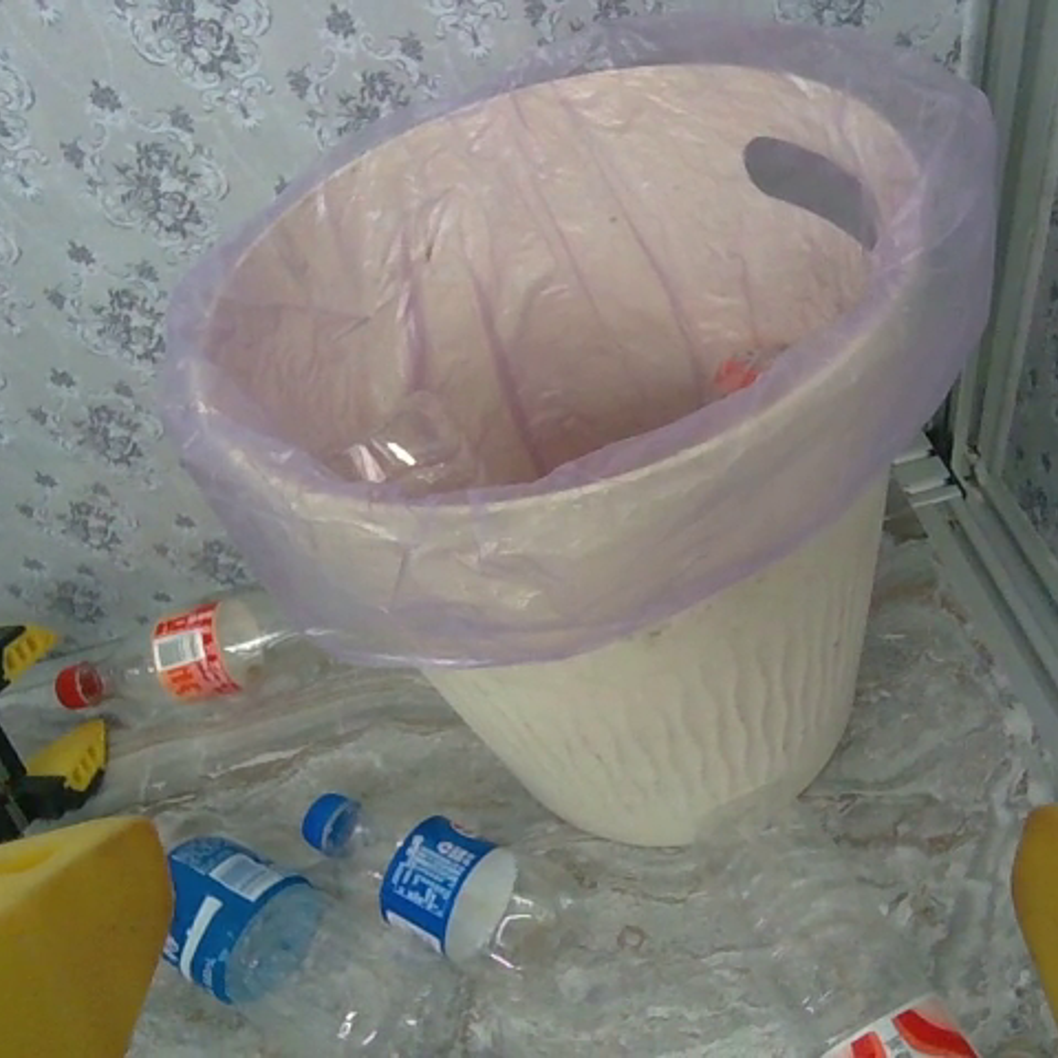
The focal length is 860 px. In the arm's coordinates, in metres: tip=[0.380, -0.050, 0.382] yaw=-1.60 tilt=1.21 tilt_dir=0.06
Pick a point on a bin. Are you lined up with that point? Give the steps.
Bin: at (651, 688)
Where the gripper would land, going straight down: below the image
Offset right in the image ≈ -0.017 m
Offset up in the image ≈ 0.133 m
Image right, in the arm's axes = (cos(yaw), sin(yaw)) = (cos(-1.60), sin(-1.60)) = (-0.029, -1.000)
Image up, in the arm's axes = (-sin(yaw), cos(yaw)) = (1.000, -0.029)
Move = offset right * image right + offset up * image up = -0.017 * (-0.029, -1.000) + 0.133 * (1.000, -0.029) = (0.133, 0.013) m
Goal = tip + move = (0.380, -0.050) + (0.133, 0.013) = (0.513, -0.037) m
Distance to move = sqrt(0.133^2 + 0.013^2) = 0.134 m
Lined up (within 0.02 m)? 0.134 >= 0.02, so no
